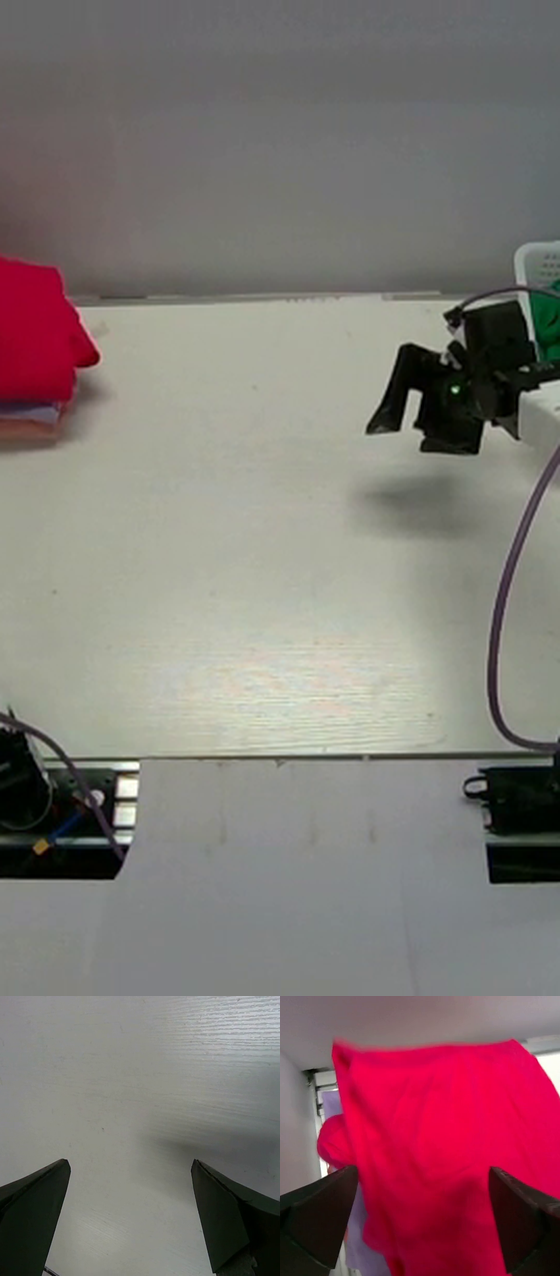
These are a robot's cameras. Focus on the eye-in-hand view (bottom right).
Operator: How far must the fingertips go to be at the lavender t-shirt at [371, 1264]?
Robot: 11.3 cm away.
